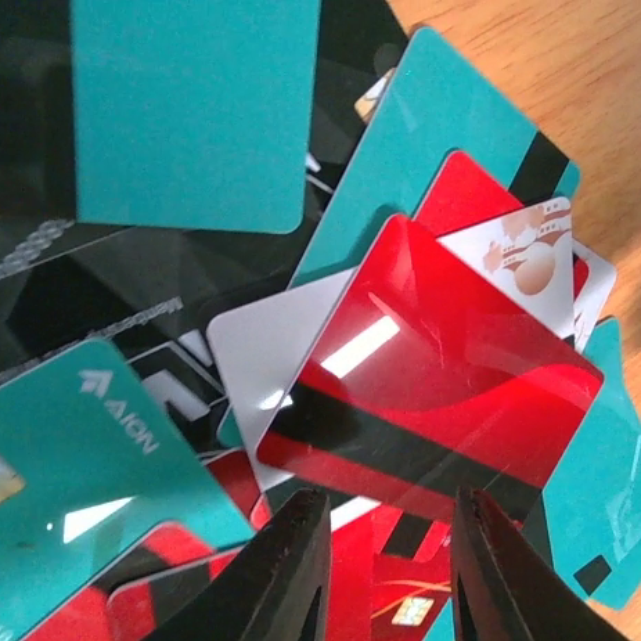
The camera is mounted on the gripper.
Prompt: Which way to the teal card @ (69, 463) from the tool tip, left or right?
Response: left

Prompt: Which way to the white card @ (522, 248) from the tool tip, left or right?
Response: right

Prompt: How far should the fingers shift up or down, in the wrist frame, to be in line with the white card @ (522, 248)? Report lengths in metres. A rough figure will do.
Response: up 0.03 m

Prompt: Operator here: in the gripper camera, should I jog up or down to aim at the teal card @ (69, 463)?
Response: up

